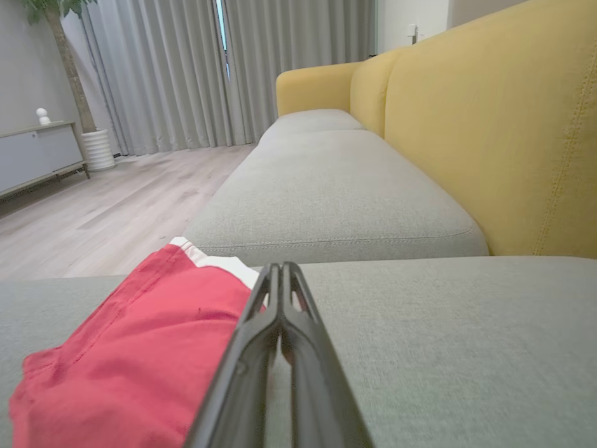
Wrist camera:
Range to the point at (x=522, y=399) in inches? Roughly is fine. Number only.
8
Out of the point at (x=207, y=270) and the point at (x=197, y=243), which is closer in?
point at (x=207, y=270)
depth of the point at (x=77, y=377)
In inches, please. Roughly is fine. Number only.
7
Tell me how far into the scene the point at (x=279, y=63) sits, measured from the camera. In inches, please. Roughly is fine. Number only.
130
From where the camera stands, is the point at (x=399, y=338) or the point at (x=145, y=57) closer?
point at (x=399, y=338)
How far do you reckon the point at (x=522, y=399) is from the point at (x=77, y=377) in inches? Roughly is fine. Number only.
11
